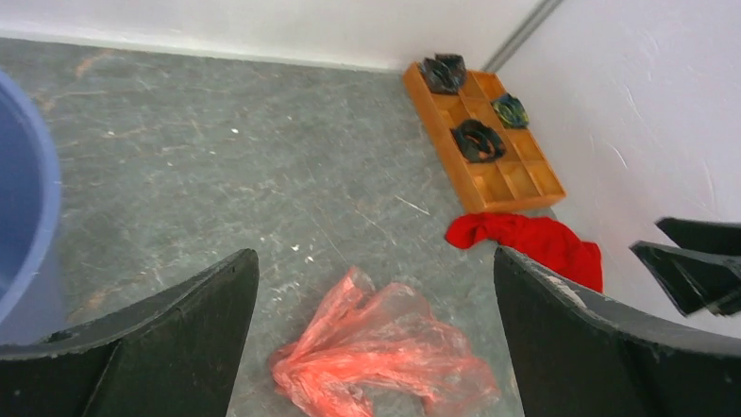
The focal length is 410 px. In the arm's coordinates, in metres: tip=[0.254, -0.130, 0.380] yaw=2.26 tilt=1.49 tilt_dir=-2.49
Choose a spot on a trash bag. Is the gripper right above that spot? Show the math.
Trash bag: pixel (374, 341)
Going straight down, the gripper lands at: (220, 402)
Gap right in the image: about 0.155 m
Gap up in the image: about 0.069 m
Image right, in the arm's axes = (cos(yaw), sin(yaw)) = (cos(2.26), sin(2.26)) = (-0.636, 0.772)
Image up, in the arm's axes = (-sin(yaw), cos(yaw)) = (-0.772, -0.636)
Move = gap right * image right + gap up * image up = 0.155 * (-0.636, 0.772) + 0.069 * (-0.772, -0.636) = (-0.152, 0.076) m
New position = tip + move = (0.254, -0.130) + (-0.152, 0.076) = (0.102, -0.054) m
Length of the move = sqrt((-0.152)^2 + 0.076^2) = 0.170 m
Lined up (within 0.02 m)? 0.170 >= 0.02, so no
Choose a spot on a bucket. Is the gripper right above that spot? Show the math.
Bucket: pixel (18, 302)
Going straight down, the gripper lands at: (220, 402)
Gap right in the image: about -0.127 m
Gap up in the image: about 0.000 m
Image right, in the arm's axes = (cos(yaw), sin(yaw)) = (cos(2.26), sin(2.26)) = (-0.636, 0.772)
Image up, in the arm's axes = (-sin(yaw), cos(yaw)) = (-0.772, -0.636)
Move = gap right * image right + gap up * image up = -0.127 * (-0.636, 0.772) + 0.000 * (-0.772, -0.636) = (0.081, -0.098) m
New position = tip + move = (0.254, -0.130) + (0.081, -0.098) = (0.335, -0.228) m
Length of the move = sqrt(0.081^2 + (-0.098)^2) = 0.127 m
Lined up (within 0.02 m)? 0.127 >= 0.02, so no
